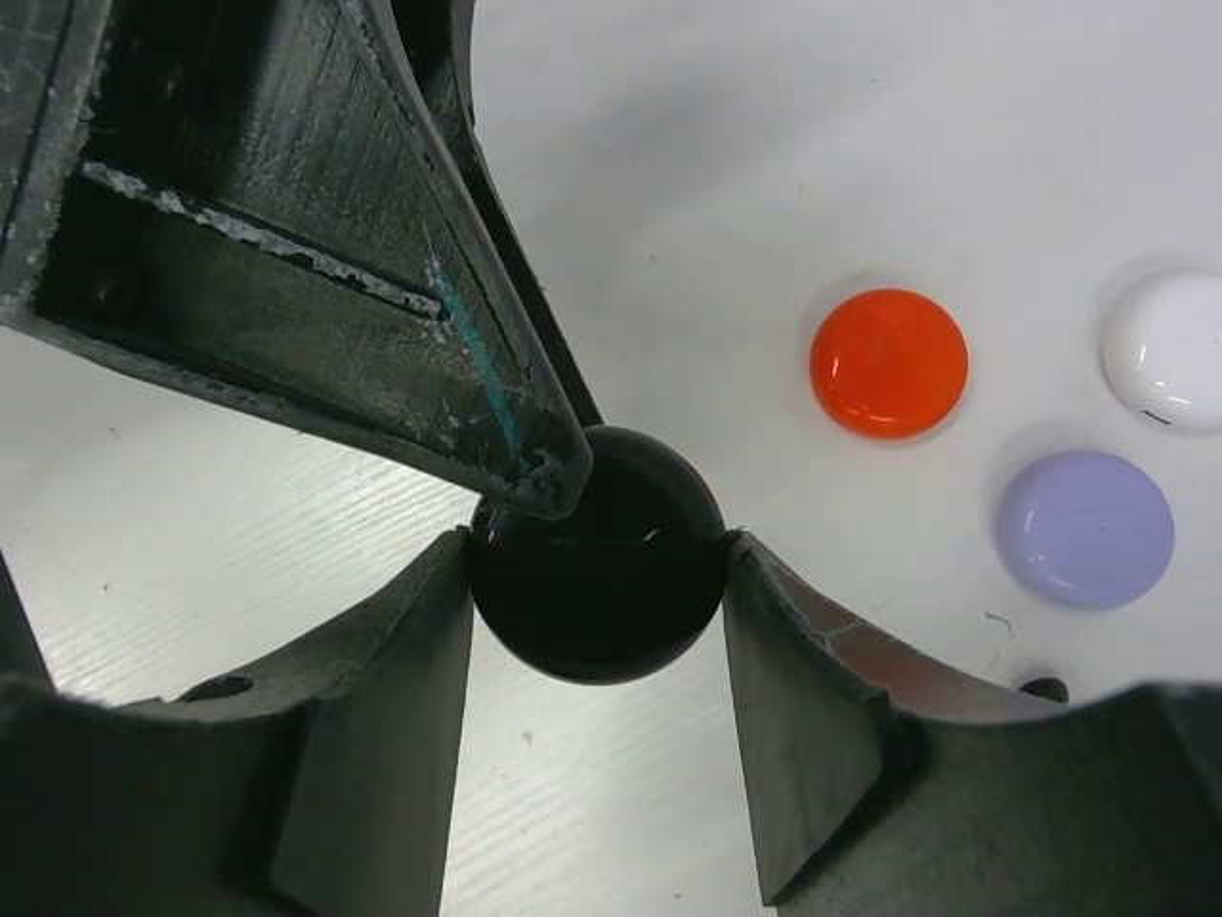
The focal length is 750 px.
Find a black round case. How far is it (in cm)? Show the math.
Location: (602, 602)
Edges: (498, 638), (708, 489)
Apparent span = √((708 - 498)² + (638 - 489)²) = 257 px
Physical span ≈ 4.7 cm
Depth = focal length × physical span / apparent span = 750 × 4.7 / 257 = 13.7 cm
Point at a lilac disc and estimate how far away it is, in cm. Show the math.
Location: (1085, 530)
Edges: (1064, 603), (1107, 453)
Apparent span = √((1107 - 1064)² + (603 - 453)²) = 156 px
Physical span ≈ 4.8 cm
Depth = focal length × physical span / apparent span = 750 × 4.8 / 156 = 23.1 cm
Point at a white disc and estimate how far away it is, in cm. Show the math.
Location: (1169, 350)
Edges: (1160, 276), (1160, 423)
Apparent span = 423 - 276 = 147 px
Physical span ≈ 4.6 cm
Depth = focal length × physical span / apparent span = 750 × 4.6 / 147 = 23.5 cm
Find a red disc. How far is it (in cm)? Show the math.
Location: (888, 363)
Edges: (810, 364), (969, 364)
Apparent span = 969 - 810 = 159 px
Physical span ≈ 4.8 cm
Depth = focal length × physical span / apparent span = 750 × 4.8 / 159 = 22.6 cm
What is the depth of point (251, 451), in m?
0.27
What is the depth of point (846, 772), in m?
0.07
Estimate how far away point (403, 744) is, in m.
0.09
